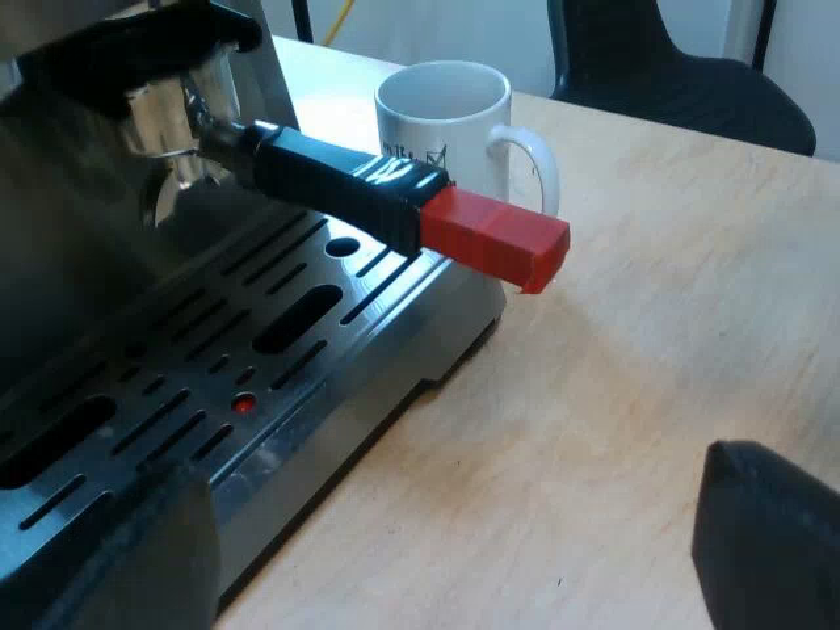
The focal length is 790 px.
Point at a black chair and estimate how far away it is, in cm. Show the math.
Pixel: (670, 72)
Edge pixels: (552, 38), (781, 89)
Size in pixels = sqrt((781 - 552)^2 + (89 - 38)^2) = 235 px
Real size ≈ 29.8 cm
Depth = focal length * real size / size in pixels = 790 * 29.8 / 235 = 100.2 cm
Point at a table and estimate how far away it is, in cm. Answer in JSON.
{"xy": [683, 341], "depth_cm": 43.7}
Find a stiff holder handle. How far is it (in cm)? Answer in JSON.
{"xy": [348, 187], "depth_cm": 27.4}
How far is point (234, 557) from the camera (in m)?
0.31
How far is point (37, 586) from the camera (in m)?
0.08
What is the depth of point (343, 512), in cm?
36.4
